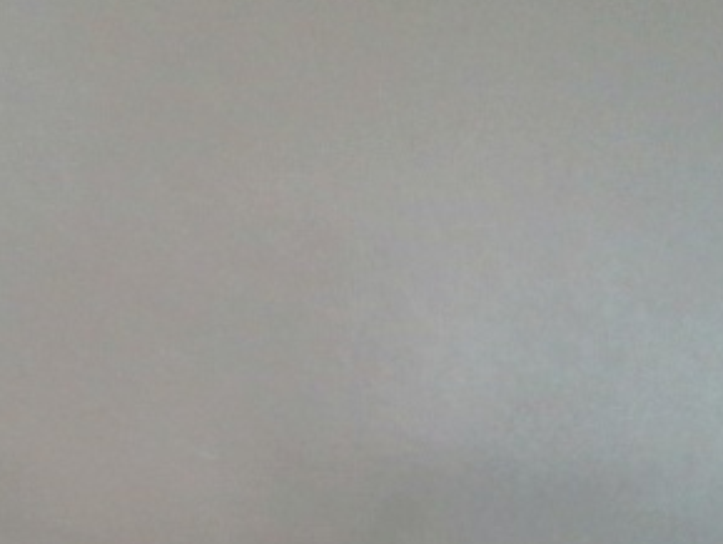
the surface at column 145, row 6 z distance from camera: 15.7 in
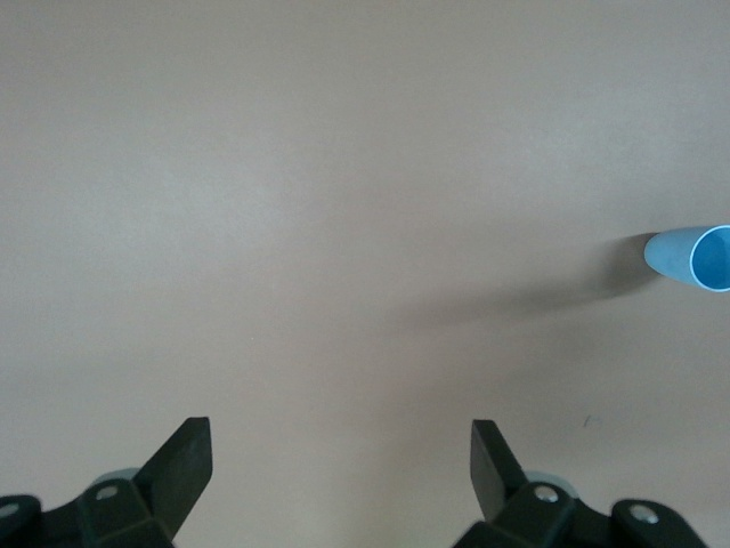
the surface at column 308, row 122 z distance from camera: 22.5 in
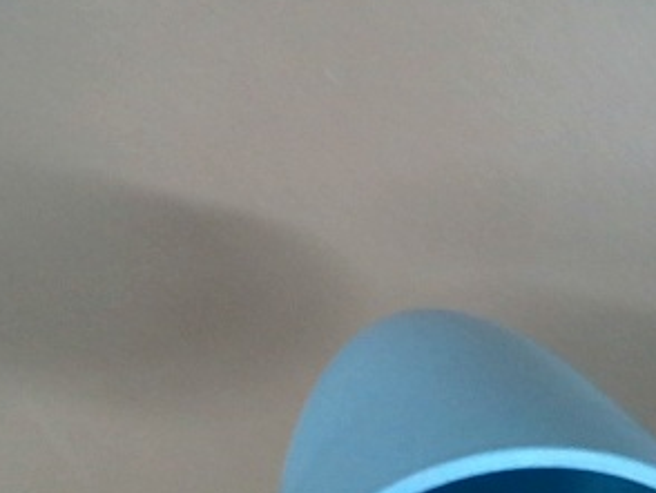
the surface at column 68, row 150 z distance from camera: 11.4 in
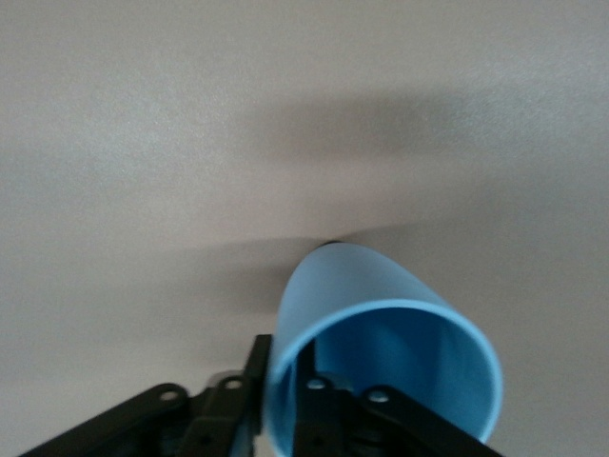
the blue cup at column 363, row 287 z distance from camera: 5.2 in
